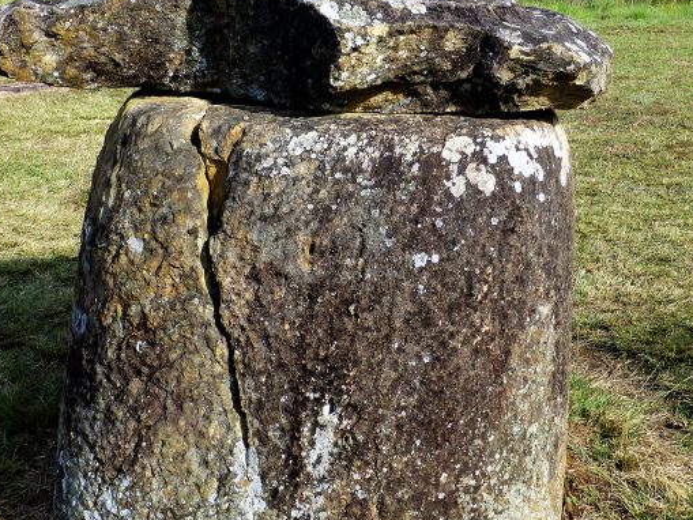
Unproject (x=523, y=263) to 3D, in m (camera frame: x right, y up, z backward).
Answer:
(0.55, -0.01, -2.77)

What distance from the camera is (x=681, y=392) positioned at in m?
4.23

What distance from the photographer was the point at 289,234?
264 cm

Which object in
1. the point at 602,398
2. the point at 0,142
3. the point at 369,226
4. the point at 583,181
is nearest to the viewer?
the point at 369,226

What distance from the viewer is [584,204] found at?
6.96 m

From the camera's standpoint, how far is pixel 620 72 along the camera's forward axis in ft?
40.1

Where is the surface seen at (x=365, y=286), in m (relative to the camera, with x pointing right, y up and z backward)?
(0.06, -0.08, -2.64)

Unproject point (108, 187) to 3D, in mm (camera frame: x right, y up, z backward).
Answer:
(-794, 244, -2913)

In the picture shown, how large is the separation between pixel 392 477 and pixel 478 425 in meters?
0.31

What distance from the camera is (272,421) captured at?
2.73 metres

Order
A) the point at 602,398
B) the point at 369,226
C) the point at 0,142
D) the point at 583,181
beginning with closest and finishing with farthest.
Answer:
the point at 369,226
the point at 602,398
the point at 583,181
the point at 0,142

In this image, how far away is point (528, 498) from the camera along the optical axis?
2991 mm

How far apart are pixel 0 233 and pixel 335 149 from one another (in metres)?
4.70

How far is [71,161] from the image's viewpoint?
862cm

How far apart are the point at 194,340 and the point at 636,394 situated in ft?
7.89

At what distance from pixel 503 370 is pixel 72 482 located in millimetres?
1479

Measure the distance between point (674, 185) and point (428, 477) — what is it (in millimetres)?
5346

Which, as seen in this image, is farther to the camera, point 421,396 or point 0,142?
point 0,142

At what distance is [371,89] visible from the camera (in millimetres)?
2706

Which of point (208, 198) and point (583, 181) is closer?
point (208, 198)

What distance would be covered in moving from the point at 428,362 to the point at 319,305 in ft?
1.23

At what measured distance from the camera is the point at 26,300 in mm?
5370

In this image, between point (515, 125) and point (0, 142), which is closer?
point (515, 125)
